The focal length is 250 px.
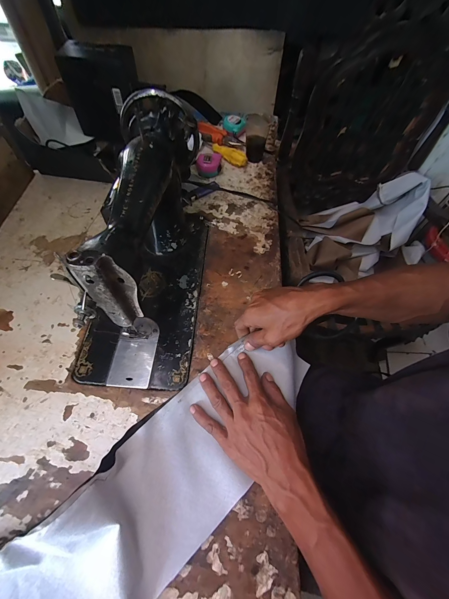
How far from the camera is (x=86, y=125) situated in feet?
2.04

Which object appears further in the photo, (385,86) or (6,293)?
(385,86)

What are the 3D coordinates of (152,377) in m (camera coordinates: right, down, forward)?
(-0.110, 0.120, 0.376)

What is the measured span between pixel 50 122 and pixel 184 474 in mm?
772

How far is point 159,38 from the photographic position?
698 mm

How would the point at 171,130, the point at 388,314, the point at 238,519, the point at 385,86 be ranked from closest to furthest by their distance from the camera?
1. the point at 238,519
2. the point at 388,314
3. the point at 171,130
4. the point at 385,86

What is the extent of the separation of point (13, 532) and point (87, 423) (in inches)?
5.04

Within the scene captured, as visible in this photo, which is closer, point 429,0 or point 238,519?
point 238,519

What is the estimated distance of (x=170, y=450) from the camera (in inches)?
12.83

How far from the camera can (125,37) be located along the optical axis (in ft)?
2.30

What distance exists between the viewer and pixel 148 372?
380 millimetres

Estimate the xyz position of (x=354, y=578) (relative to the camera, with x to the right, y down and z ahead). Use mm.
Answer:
(125, 267, 233)

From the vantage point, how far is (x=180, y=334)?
0.41 meters

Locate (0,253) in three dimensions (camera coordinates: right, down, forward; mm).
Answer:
(-429, -86, 477)

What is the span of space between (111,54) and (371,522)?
912mm

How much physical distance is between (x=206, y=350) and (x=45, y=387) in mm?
243

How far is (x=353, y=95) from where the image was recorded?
0.76 m

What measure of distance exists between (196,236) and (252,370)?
303 mm

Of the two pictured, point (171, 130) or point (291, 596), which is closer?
point (291, 596)

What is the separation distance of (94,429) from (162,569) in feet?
0.58

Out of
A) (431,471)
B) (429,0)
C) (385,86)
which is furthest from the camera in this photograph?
(385,86)

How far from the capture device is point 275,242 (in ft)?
1.70

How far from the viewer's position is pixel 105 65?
54.2cm
